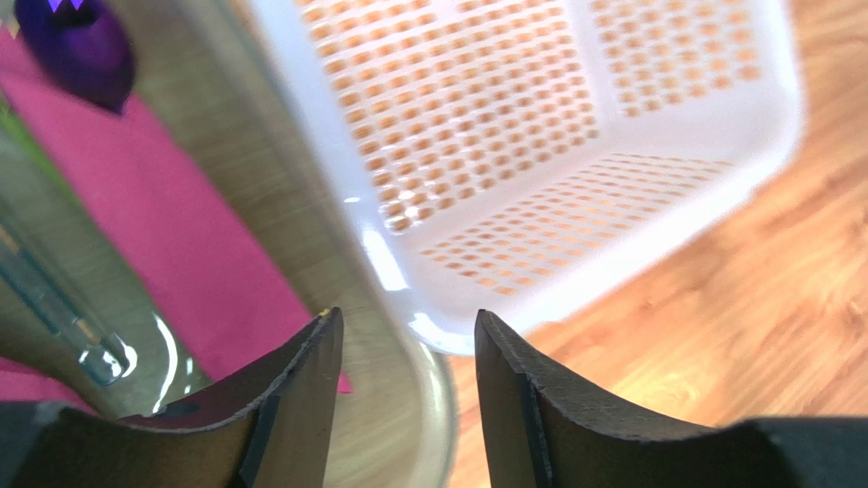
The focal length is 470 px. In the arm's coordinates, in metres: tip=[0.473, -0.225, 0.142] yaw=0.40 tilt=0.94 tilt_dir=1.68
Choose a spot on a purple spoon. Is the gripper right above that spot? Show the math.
Purple spoon: pixel (74, 37)
Going straight down, the gripper lands at: (384, 316)
Offset right in the picture ≈ -0.115 m
Offset up in the picture ≈ 0.111 m
Picture right, in the arm's axes = (cos(yaw), sin(yaw)) = (cos(0.40), sin(0.40)) = (0.921, 0.389)
Picture up, in the arm's axes = (-sin(yaw), cos(yaw)) = (-0.389, 0.921)
Move = offset right × picture right + offset up × picture up = -0.115 × (0.921, 0.389) + 0.111 × (-0.389, 0.921) = (-0.149, 0.057) m
New position = tip + move = (0.473, -0.225) + (-0.149, 0.057) = (0.324, -0.168) m
Distance to move = √((-0.149)² + 0.057²) = 0.160 m
Lined up (within 0.02 m)? 0.160 ≥ 0.02, so no
